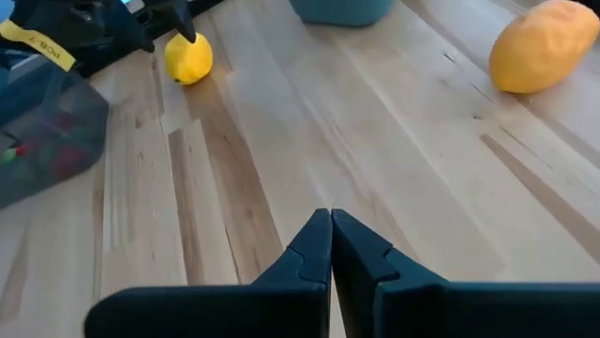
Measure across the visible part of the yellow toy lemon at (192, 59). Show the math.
Physical span ≈ 5.4 cm
Endpoints: (165, 59), (212, 59)
Span in pixels = 212 - 165 = 47 px
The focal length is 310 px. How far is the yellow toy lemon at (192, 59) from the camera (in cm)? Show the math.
Distance from the camera = focal length × physical span / span in pixels = 310 × 5.4 / 47 = 35.6 cm
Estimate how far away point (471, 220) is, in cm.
21.2
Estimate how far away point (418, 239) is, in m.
0.217
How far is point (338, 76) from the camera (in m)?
0.318
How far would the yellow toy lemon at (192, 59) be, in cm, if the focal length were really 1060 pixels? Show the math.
Distance from the camera = focal length × physical span / span in pixels = 1060 × 5.4 / 47 = 121.8 cm
